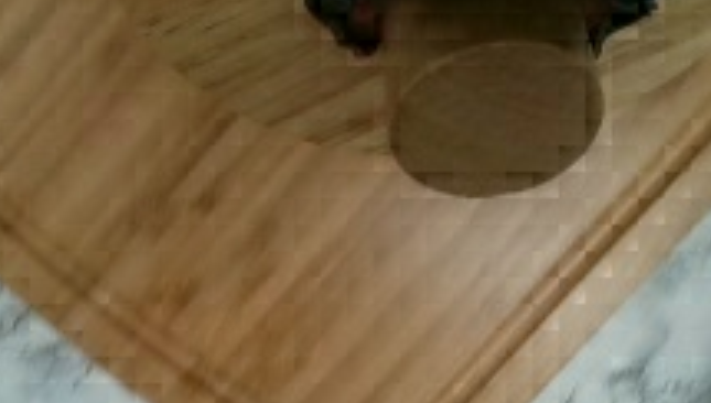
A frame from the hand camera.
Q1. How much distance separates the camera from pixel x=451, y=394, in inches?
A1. Roughly 13 in

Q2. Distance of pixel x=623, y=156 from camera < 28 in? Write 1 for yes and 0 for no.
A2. 1

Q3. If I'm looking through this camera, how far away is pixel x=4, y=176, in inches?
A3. Roughly 14 in

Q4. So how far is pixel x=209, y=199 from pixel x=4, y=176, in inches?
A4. Roughly 3 in

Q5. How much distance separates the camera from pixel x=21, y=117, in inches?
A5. Roughly 14 in

